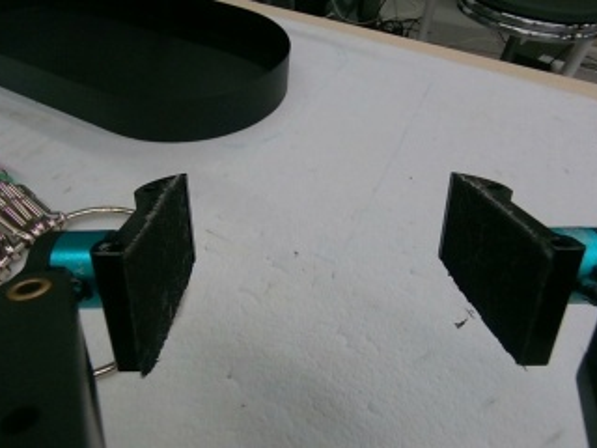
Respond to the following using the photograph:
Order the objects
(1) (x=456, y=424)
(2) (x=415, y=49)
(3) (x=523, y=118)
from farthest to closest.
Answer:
(2) (x=415, y=49) → (3) (x=523, y=118) → (1) (x=456, y=424)

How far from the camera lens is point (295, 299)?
173mm

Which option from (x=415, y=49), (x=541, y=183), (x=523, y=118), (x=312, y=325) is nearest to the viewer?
(x=312, y=325)

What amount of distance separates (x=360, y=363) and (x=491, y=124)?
20.9 cm

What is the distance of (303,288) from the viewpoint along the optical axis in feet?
0.582

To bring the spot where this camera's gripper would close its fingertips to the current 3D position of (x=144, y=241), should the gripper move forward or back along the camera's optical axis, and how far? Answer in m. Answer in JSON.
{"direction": "back", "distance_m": 0.033}

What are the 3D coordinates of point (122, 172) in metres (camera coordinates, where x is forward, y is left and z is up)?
(0.223, 0.099, 0.029)

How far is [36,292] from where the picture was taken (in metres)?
0.067

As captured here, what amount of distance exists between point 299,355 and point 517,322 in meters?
0.091

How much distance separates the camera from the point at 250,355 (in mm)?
155

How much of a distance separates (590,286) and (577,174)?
207 mm

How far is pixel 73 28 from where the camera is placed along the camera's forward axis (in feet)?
1.145

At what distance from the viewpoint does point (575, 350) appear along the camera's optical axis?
0.540 ft

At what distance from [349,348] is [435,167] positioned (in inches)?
5.28

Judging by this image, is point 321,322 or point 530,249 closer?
point 530,249

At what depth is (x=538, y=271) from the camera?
0.250 ft

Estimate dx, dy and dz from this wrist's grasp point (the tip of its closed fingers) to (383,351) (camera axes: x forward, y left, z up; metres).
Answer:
(0.046, -0.028, -0.041)

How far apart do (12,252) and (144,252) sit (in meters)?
0.136

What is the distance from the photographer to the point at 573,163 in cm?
25.6

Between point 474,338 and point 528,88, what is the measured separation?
0.816ft

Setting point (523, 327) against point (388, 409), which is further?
point (388, 409)

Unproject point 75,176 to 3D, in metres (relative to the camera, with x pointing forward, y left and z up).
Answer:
(0.219, 0.124, 0.026)

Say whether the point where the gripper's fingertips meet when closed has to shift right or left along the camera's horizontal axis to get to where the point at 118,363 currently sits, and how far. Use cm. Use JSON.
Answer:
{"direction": "left", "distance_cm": 4.0}

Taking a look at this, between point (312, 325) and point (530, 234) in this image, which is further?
point (312, 325)

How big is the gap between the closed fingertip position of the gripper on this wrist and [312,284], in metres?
0.069

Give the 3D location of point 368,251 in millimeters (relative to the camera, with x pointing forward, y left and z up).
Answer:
(195, -33, -13)

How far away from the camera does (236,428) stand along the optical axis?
0.136 meters
